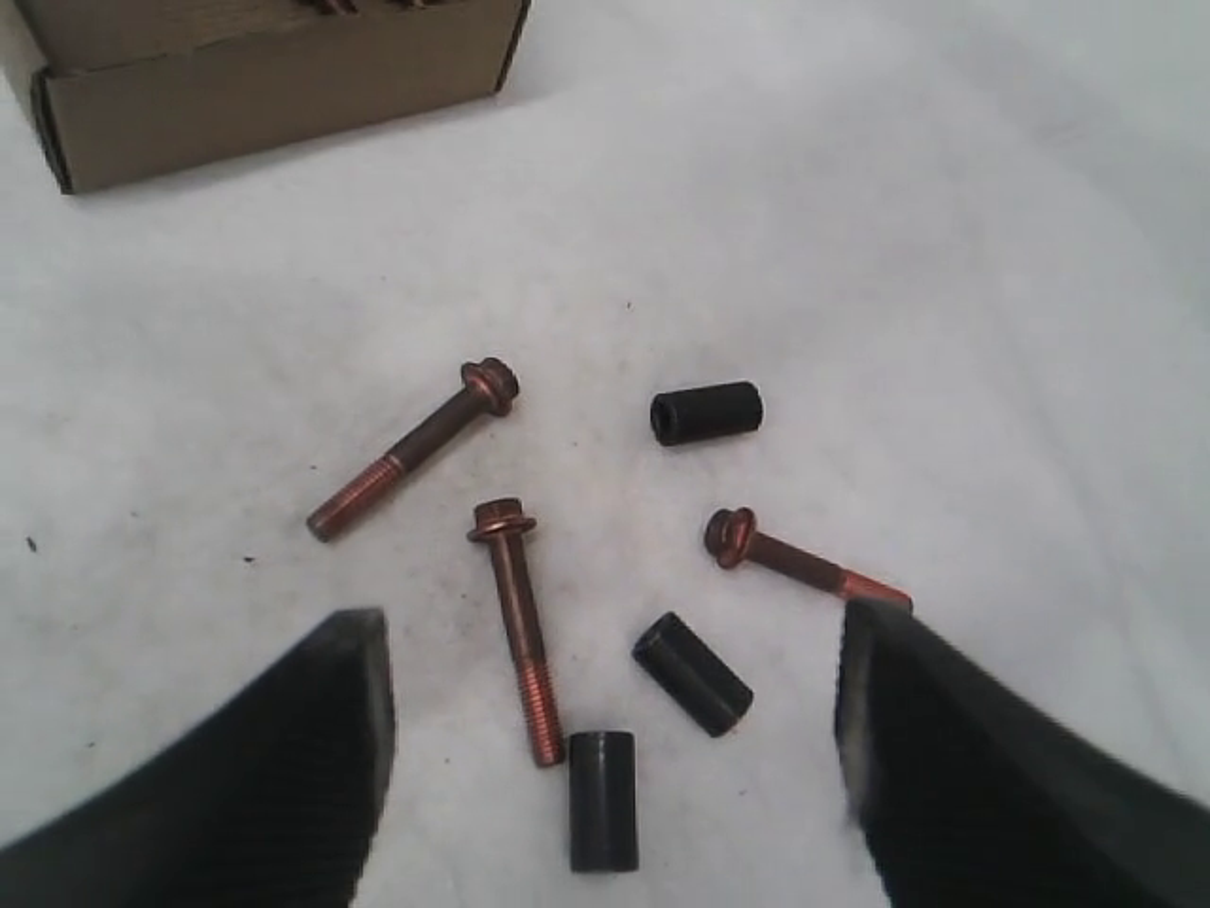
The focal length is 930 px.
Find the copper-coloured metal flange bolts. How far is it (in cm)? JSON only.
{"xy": [515, 627], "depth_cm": 26.0}
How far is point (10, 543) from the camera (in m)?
0.236
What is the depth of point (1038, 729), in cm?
8.5
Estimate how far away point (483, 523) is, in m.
0.266
